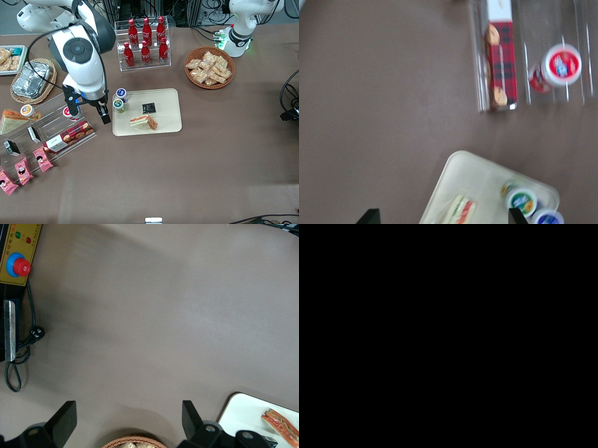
Are the gripper fingertips closer than 50 cm to the tray @ column 446, row 181? Yes or no?
Yes.
